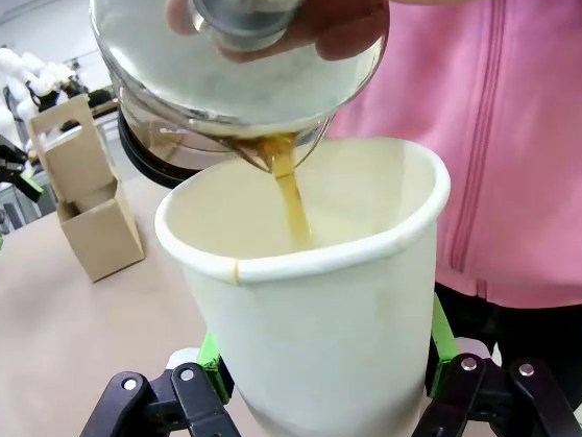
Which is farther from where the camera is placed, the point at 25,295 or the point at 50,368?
the point at 25,295

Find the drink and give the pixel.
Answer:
[290,192]

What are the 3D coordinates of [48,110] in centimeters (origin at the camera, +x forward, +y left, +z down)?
(42.4, 32.8, -14.4)

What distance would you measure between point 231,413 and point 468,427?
0.170 metres

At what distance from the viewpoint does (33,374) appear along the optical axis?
1.028ft

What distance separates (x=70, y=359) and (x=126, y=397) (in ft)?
1.064

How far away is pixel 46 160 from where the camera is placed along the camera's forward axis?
437 mm

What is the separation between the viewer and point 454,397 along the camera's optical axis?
0.081m

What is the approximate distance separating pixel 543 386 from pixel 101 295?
1.512 ft

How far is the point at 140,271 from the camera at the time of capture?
45.7 centimetres

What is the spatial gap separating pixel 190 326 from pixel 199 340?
2.4cm

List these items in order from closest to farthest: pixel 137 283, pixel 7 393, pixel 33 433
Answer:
pixel 33 433 → pixel 7 393 → pixel 137 283

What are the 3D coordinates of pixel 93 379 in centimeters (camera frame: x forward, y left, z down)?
(30.5, 18.9, 15.2)

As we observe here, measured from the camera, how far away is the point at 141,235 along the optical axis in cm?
54.2

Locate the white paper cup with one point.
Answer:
(316,320)

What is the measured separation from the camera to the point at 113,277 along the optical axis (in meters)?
0.453

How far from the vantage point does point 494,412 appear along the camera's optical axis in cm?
8.4

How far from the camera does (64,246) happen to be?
0.568 meters

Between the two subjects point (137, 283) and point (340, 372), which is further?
point (137, 283)
